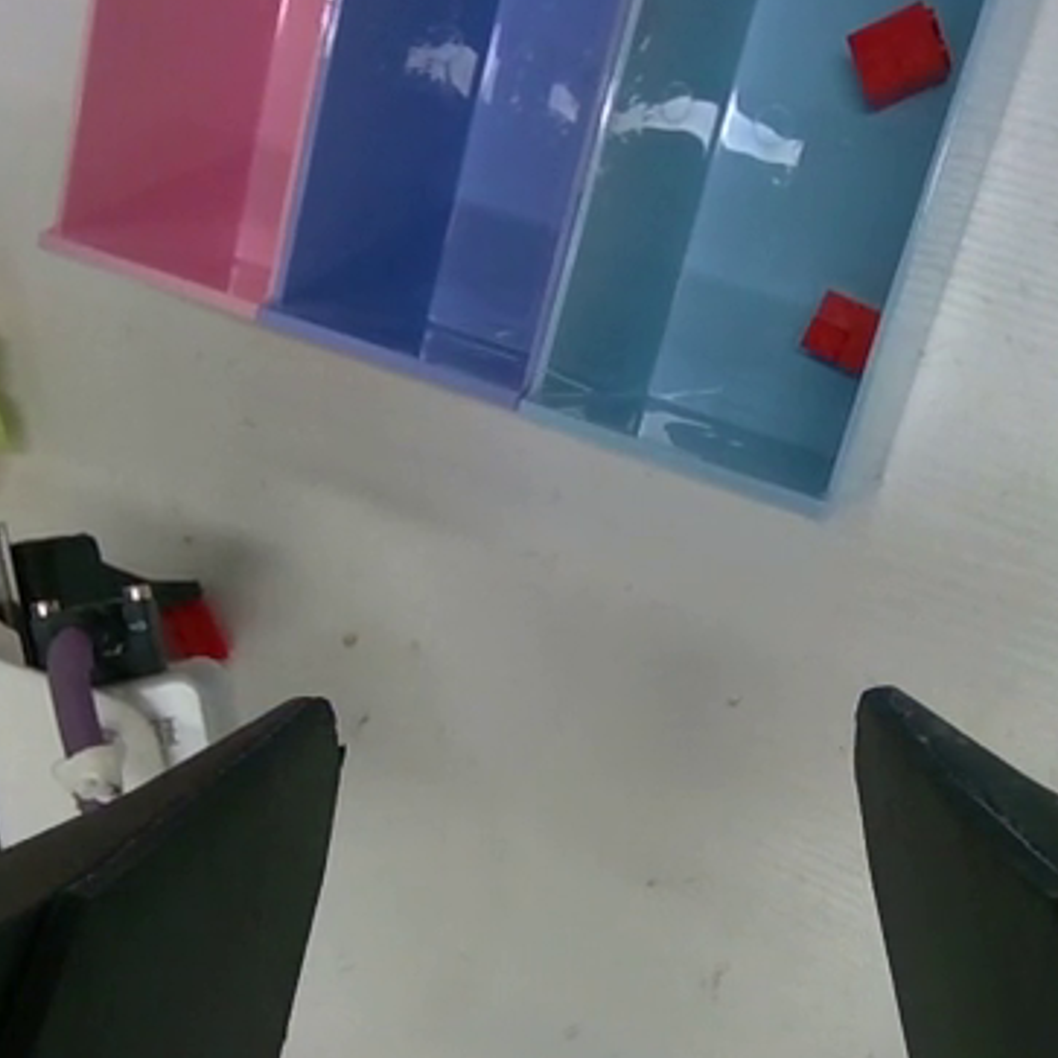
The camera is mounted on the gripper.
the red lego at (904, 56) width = 0.8 inches
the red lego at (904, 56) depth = 10.8 inches
